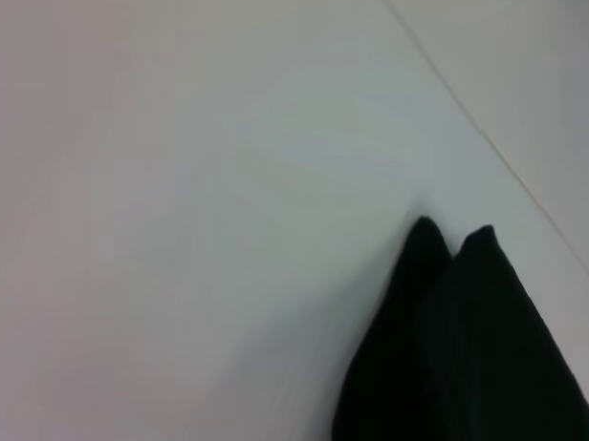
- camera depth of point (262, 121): 9.5 inches
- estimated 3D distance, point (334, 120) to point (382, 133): 1.5 inches
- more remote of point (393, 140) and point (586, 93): point (586, 93)
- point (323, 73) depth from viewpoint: 11.0 inches
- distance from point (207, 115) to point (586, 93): 20.2 inches
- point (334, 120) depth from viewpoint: 10.9 inches
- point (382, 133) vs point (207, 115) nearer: point (207, 115)
